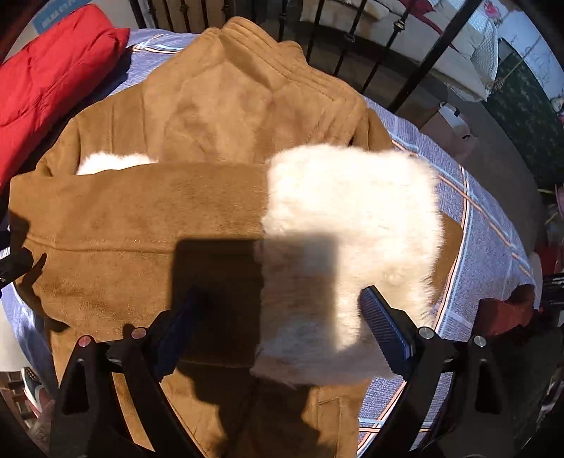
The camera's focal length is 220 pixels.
depth of pixel (324, 319)
Give it in millimeters. Format: JSON
Answer: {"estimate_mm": 114}
Estimate the extra distance from the camera to pixel (320, 410) compared with pixel (238, 348). Give it in millimeters. Format: JSON
Answer: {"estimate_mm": 25}
What depth does the camera see pixel (211, 122) at? Give it in millimeters. Format: JSON
Answer: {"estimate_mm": 174}
Is pixel (132, 282) or is pixel (250, 154) the farther one from the camera? Format: JSON
Answer: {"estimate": "pixel (250, 154)"}
what depth is pixel (345, 88) at
Give it in millimeters. Format: JSON
Answer: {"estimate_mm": 158}
Pixel (324, 319) from pixel (320, 410), distance? Give it in millimeters. Format: JSON
Answer: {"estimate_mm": 106}
